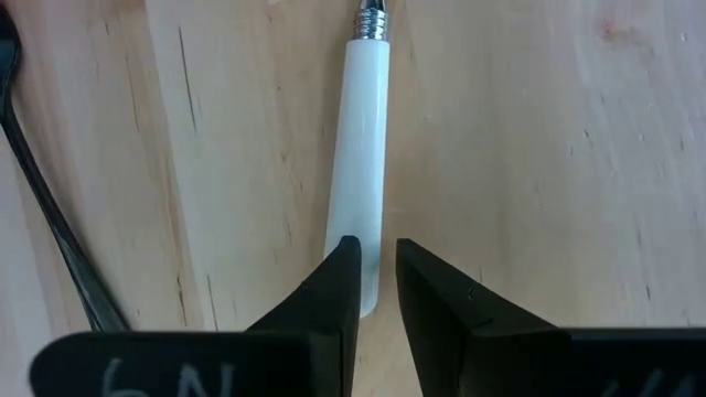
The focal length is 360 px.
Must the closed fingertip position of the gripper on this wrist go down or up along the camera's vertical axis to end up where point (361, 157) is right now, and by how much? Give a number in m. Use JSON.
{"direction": "up", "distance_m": 0.030}

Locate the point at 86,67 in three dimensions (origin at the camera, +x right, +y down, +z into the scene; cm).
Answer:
(-9.1, -4.5, 12.2)

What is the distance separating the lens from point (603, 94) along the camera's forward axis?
98mm

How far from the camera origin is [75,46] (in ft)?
0.400

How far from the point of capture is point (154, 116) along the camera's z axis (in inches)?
4.75

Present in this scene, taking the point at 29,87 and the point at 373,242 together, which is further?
the point at 29,87

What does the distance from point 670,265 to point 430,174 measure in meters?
0.071

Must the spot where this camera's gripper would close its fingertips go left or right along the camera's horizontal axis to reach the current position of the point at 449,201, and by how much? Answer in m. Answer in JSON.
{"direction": "right", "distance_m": 0.019}

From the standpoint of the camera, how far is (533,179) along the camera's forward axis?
103mm

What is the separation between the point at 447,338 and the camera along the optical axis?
69 mm

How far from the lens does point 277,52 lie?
4.43 inches

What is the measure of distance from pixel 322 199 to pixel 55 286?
11.0cm

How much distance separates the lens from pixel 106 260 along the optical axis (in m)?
0.131

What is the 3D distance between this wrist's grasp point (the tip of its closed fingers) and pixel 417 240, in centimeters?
1.1

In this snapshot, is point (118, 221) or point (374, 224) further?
point (118, 221)

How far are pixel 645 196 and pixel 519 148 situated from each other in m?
0.037

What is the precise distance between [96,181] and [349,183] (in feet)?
0.304

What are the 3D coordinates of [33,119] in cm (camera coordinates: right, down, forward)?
(-11.4, -2.8, 12.8)

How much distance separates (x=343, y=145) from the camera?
0.345 feet

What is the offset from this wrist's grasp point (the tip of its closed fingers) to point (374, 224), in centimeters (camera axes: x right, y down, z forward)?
(-0.4, -1.1, -0.5)

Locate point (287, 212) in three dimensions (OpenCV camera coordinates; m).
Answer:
(-0.021, 0.005, 0.118)

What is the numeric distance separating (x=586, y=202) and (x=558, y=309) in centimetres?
3.3

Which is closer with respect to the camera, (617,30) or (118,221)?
(617,30)

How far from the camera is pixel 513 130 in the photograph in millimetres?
103

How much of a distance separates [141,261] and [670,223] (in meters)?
0.167
